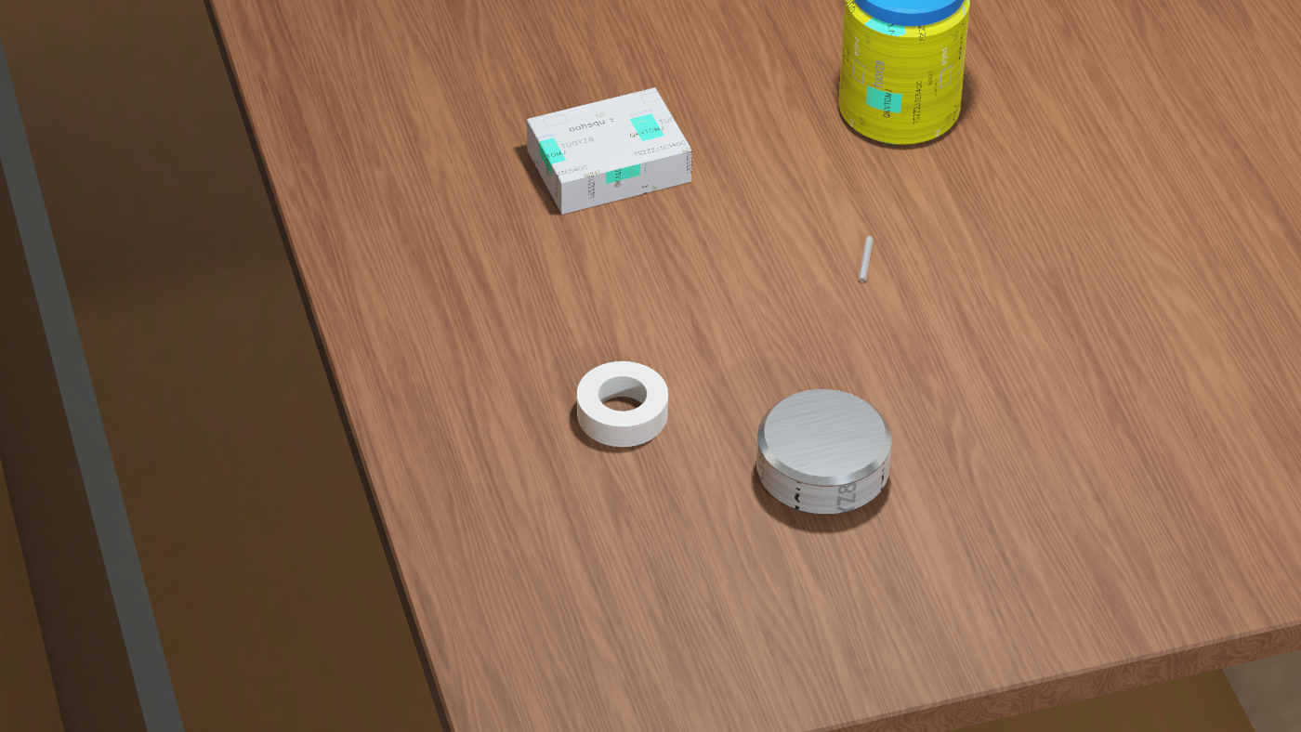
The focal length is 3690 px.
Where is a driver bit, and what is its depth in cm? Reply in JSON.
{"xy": [865, 259], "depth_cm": 249.7}
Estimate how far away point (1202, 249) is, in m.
2.51
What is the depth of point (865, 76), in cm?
254.7
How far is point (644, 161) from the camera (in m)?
2.53
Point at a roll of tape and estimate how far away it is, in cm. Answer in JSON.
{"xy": [617, 422], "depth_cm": 236.6}
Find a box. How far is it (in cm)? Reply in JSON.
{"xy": [609, 150], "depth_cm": 253.3}
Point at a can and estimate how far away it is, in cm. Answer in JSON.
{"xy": [823, 451], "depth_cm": 232.8}
